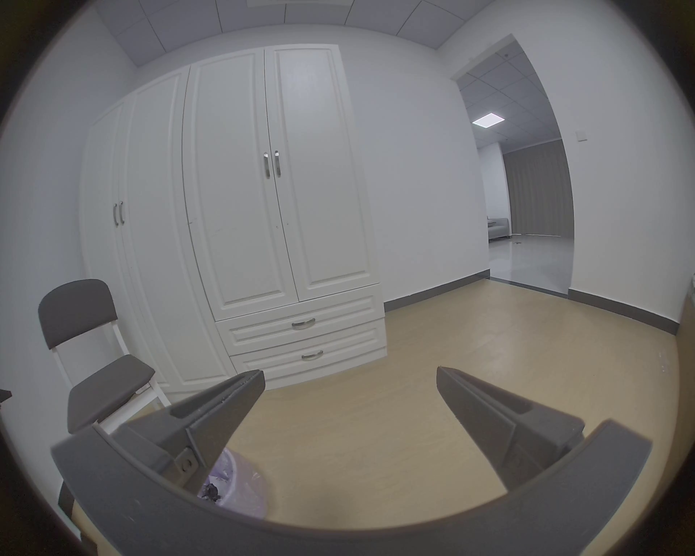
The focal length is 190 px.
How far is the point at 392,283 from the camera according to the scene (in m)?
1.559

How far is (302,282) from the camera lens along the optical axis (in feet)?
2.645

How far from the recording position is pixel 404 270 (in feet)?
5.135

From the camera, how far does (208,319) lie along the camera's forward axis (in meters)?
0.713

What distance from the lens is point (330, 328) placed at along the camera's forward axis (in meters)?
0.877

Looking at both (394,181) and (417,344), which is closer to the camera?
(417,344)

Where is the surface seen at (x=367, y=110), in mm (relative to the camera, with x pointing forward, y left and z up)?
(1202, -162, 1367)

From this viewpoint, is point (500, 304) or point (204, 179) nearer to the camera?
point (204, 179)

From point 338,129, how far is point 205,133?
23.46 inches

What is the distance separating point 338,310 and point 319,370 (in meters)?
0.350

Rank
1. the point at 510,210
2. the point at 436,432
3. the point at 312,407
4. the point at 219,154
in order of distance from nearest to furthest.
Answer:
the point at 436,432 < the point at 219,154 < the point at 312,407 < the point at 510,210

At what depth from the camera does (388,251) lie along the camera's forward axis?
149.3cm

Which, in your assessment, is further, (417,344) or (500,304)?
(500,304)

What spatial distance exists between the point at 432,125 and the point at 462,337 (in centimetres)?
184.8

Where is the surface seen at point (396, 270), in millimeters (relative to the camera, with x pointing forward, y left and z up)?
(1544, -413, 66)

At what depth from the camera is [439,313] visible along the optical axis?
1379 mm

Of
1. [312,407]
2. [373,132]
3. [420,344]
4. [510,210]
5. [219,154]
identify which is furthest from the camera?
[510,210]

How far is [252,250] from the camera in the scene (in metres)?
0.723

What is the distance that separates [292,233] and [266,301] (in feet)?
1.029

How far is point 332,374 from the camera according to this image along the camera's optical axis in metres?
0.942

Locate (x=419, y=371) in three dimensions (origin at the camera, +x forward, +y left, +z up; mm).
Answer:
(845, -362, -465)

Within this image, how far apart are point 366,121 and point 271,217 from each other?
3.997ft

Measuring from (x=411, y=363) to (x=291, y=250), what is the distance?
82.5 centimetres
